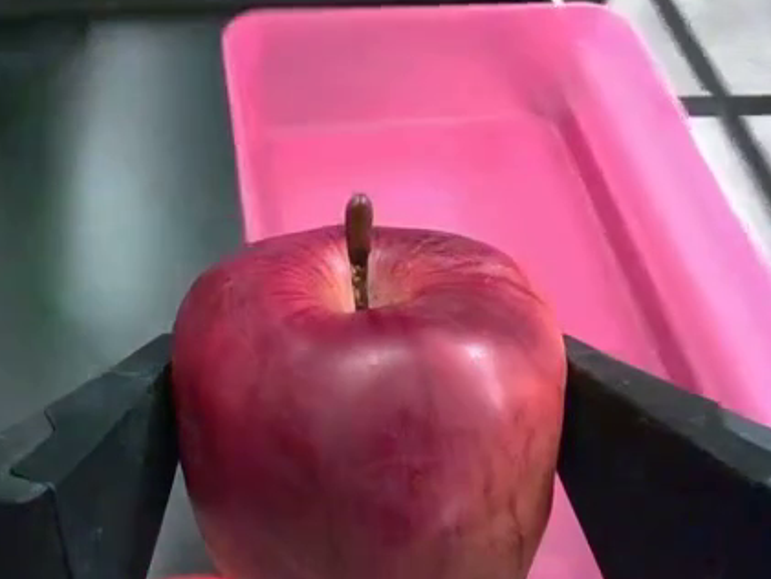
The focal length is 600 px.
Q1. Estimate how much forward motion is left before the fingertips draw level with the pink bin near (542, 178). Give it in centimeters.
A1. 20.7 centimeters

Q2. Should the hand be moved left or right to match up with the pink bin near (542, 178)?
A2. right

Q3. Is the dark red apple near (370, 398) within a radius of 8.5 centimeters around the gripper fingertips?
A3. yes

